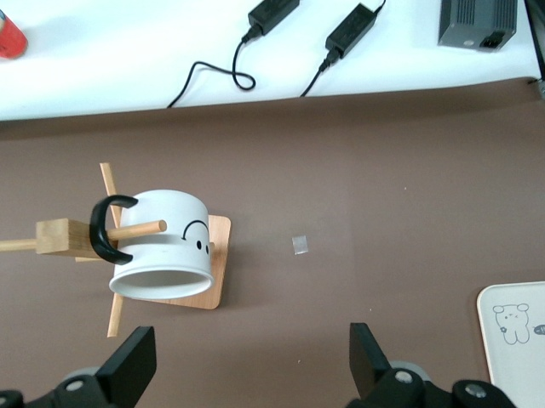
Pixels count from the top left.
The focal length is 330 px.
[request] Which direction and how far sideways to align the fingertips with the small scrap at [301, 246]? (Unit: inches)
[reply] right by 2.2 in
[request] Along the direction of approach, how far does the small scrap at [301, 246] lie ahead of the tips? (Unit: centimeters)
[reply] 41.5 cm
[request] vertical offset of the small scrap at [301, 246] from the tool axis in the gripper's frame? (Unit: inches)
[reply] down by 1.6 in
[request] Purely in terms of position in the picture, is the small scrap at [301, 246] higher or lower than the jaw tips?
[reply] higher
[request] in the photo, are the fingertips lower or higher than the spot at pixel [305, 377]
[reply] higher
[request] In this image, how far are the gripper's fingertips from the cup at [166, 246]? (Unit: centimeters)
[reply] 15.9 cm
